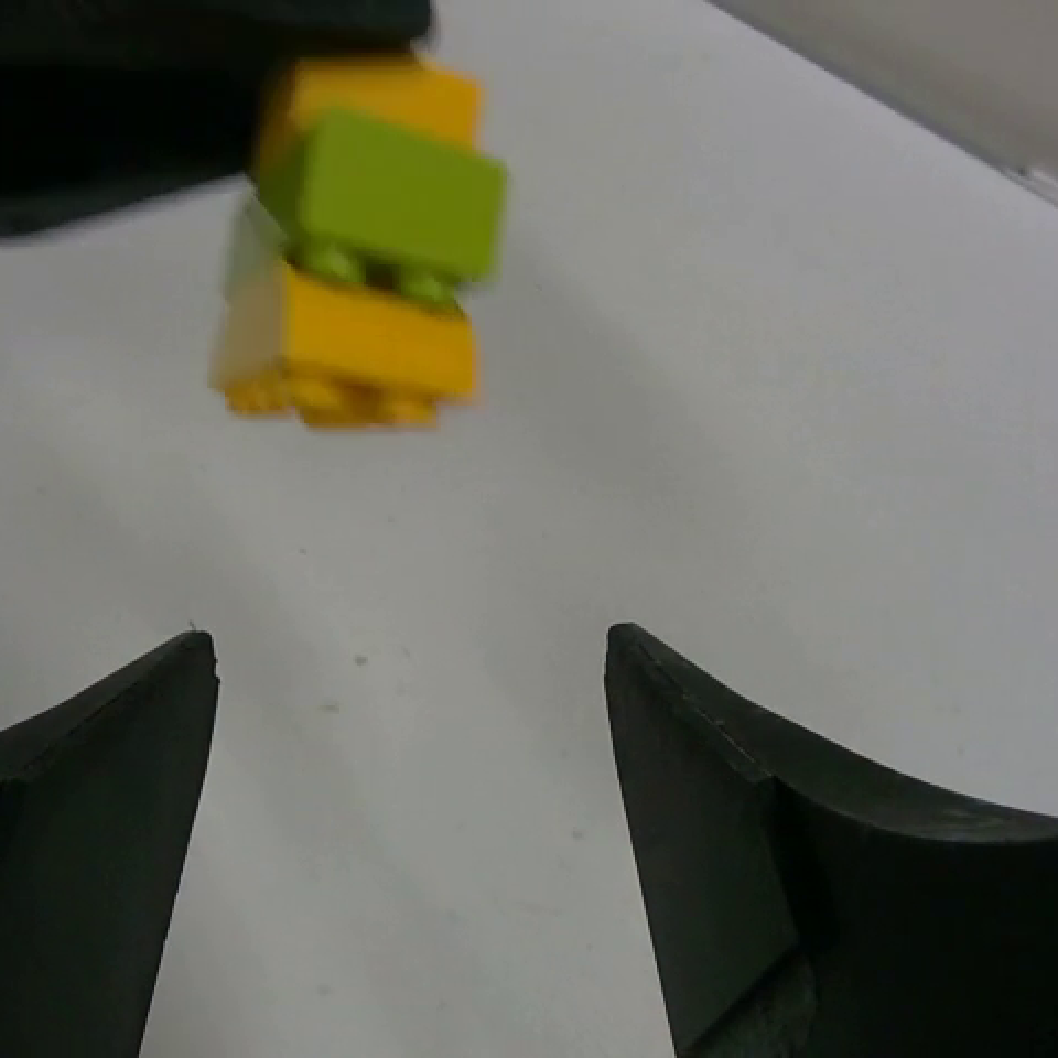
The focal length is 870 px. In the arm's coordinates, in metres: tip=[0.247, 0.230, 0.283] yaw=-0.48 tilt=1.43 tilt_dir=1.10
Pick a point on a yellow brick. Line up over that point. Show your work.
Yellow brick: pixel (404, 89)
Where the gripper would land: (487, 901)
Offset right in the image ≈ 0.005 m (as if seen from straight overhead; perspective puts the point's pixel left of the landing spot)
Offset up in the image ≈ 0.073 m
Image right, in the arm's axes = (cos(yaw), sin(yaw)) = (cos(-0.48), sin(-0.48)) = (0.887, -0.462)
Image up, in the arm's axes = (-sin(yaw), cos(yaw)) = (0.462, 0.887)
Move = offset right · image right + offset up · image up = 0.005 · (0.887, -0.462) + 0.073 · (0.462, 0.887) = (0.038, 0.062) m
Target = tip + move = (0.247, 0.230) + (0.038, 0.062) = (0.285, 0.292) m
Distance to move = √(0.038² + 0.062²) = 0.073 m
Lined up to begin with (within 0.02 m)? 0.073 ≥ 0.02, so no
